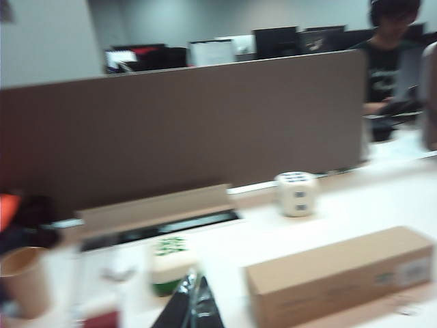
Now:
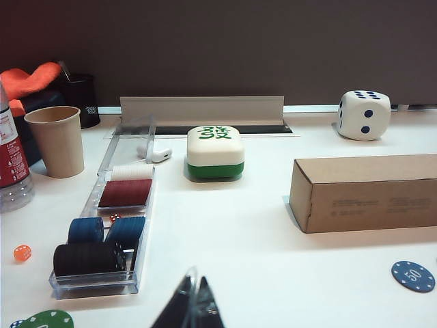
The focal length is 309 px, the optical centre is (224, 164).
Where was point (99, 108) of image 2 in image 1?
[59, 222]
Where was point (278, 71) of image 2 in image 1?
[221, 162]
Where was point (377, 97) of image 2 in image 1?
[304, 178]
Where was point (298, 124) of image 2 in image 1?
[244, 205]
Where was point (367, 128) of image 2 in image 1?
[302, 205]
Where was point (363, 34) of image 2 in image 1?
[284, 123]
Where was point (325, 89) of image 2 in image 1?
[263, 169]
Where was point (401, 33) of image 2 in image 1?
[314, 117]
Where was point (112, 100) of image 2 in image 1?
[70, 214]
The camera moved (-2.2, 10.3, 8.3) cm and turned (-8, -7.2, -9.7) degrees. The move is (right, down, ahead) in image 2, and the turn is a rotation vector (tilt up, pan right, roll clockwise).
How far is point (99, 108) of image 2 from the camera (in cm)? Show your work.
Same point in image 1: (59, 222)
Lens distortion: small
With the camera's turn undone = (59, 222) rotated by (8, 7.2, 9.7) degrees = (104, 153)
Shift in y = 153 − 108 = 45 px
Pixels from centre = 153 − 164 = -11 px
Depth = (focal length × move down − pixels from centre × move ahead) ÷ shift = (309 × 10.3 − (-11) × 8.3) ÷ 45 = (3182.7 − (-91.3)) ÷ 45 = 3274 ÷ 45 = 72.8 cm
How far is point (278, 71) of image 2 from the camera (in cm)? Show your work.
Same point in image 1: (221, 162)
Lens distortion: small
With the camera's turn undone = (221, 162) rotated by (8, 7.2, 9.7) degrees = (264, 121)
Shift in y = 121 − 71 = 50 px
Pixels from centre = 121 − 164 = -43 px
Depth = (focal length × move down − pixels from centre × move ahead) ÷ shift = (309 × 10.3 − (-43) × 8.3) ÷ 50 = (3182.7 − (-356.9)) ÷ 50 = 3539.6 ÷ 50 = 70.8 cm
